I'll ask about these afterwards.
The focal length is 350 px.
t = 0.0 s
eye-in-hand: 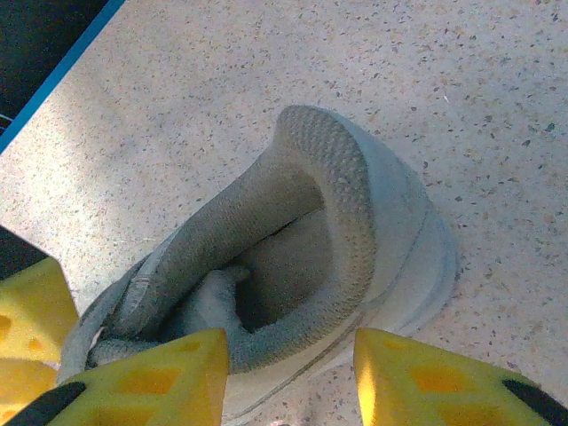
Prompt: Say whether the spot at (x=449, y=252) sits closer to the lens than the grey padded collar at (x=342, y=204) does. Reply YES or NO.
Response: NO

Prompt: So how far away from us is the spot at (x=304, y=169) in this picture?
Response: 9.2 centimetres

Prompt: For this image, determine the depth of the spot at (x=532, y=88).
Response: 17.2 centimetres

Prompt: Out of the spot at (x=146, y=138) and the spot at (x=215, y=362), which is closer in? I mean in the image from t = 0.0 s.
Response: the spot at (x=215, y=362)

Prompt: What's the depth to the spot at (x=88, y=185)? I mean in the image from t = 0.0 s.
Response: 33.8 centimetres

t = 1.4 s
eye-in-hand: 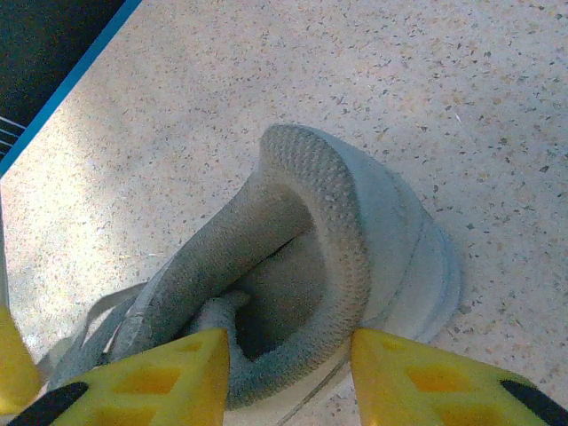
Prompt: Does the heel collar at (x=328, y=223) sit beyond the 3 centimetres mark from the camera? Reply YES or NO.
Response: YES

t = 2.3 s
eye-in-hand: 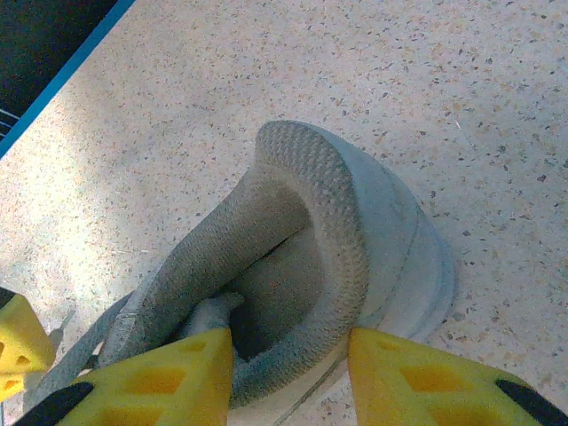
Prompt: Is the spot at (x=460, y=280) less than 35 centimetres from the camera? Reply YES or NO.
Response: YES

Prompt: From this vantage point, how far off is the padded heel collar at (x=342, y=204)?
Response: 8.0 centimetres

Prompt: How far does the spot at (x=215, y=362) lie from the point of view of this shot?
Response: 7.5 centimetres

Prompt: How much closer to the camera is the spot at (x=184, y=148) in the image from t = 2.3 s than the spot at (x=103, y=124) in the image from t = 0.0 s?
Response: 7.3 centimetres

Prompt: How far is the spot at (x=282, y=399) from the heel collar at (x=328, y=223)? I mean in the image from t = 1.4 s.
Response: 5.6 centimetres

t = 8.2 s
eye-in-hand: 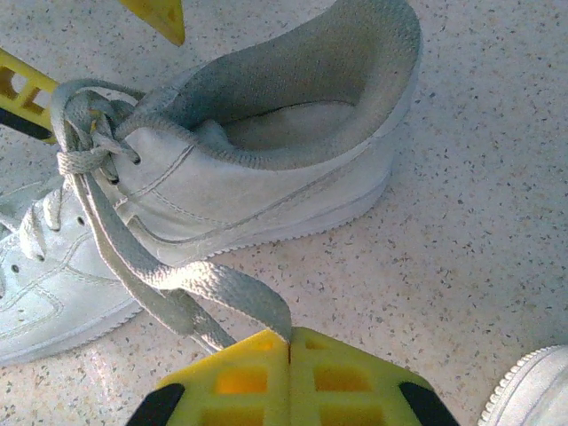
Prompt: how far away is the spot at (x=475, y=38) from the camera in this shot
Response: 25.4 centimetres

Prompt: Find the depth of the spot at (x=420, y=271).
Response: 20.5 centimetres

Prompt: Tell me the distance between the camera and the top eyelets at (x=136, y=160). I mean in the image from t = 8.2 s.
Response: 12.0 centimetres

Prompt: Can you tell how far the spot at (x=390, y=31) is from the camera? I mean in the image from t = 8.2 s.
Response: 12.7 centimetres

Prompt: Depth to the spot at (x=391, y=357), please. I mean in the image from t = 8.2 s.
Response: 19.2 centimetres

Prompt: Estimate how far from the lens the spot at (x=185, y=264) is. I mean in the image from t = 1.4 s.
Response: 12.9 centimetres

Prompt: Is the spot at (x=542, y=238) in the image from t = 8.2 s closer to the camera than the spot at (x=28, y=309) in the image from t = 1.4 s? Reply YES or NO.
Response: YES

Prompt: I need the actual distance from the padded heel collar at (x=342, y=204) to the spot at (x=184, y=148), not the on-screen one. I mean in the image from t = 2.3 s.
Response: 23.1 centimetres

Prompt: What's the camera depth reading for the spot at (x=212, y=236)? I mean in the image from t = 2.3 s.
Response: 12.2 centimetres

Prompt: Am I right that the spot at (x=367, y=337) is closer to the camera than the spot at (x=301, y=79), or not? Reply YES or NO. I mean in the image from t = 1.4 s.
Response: YES

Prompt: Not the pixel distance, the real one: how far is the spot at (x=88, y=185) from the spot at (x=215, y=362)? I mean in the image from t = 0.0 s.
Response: 31.9 centimetres

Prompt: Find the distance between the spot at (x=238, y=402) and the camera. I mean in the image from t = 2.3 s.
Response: 9.5 centimetres

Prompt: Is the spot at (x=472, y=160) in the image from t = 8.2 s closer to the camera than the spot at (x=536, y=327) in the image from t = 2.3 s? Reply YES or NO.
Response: NO

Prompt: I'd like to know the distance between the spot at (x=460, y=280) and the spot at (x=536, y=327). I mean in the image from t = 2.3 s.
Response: 3.4 centimetres

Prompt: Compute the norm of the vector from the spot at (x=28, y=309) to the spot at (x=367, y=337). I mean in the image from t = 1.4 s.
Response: 38.9 centimetres

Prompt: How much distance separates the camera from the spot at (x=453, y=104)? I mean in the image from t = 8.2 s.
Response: 23.8 centimetres

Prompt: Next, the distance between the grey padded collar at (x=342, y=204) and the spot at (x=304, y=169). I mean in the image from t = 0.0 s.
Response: 1.8 centimetres

